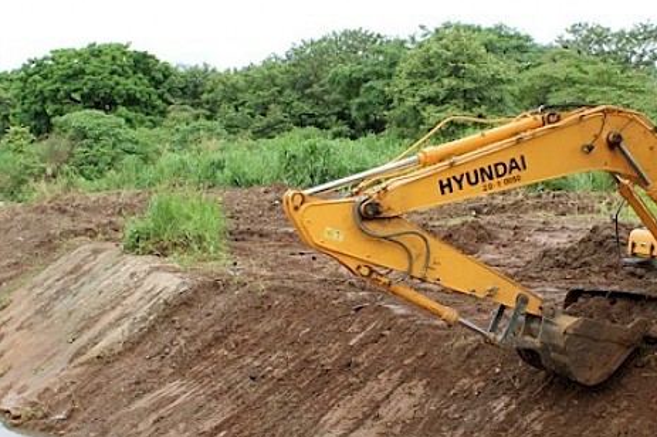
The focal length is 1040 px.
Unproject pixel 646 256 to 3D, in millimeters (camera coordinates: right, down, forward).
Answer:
(3406, 402, 10864)

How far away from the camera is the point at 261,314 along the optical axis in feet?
43.3

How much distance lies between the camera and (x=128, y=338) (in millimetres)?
14301

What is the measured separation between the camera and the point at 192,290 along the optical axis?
1454cm

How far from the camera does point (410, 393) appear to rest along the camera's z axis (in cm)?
1016

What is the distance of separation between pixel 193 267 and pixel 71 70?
33255mm

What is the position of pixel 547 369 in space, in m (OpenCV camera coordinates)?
(1.90, 1.32, 8.88)

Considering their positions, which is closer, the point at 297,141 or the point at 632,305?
the point at 632,305

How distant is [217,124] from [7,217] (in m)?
13.5

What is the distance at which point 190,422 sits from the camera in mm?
11843

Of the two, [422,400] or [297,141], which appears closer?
[422,400]

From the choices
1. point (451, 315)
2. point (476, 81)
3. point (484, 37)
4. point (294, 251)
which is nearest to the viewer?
point (451, 315)

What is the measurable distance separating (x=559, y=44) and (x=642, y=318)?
37571mm

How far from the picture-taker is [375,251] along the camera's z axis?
27.9 ft

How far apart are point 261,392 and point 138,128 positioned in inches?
1203

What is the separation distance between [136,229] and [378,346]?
7425 millimetres

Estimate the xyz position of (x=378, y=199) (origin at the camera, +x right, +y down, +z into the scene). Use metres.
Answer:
(0.40, -0.15, 8.39)

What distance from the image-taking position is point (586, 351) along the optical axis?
333 inches

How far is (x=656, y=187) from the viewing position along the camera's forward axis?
30.3 ft

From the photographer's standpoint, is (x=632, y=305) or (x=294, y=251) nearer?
(x=632, y=305)

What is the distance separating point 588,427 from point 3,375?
9924mm

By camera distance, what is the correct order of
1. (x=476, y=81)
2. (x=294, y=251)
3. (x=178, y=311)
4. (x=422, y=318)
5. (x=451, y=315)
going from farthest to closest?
(x=476, y=81) → (x=294, y=251) → (x=178, y=311) → (x=422, y=318) → (x=451, y=315)

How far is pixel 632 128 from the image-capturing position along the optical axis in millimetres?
9031
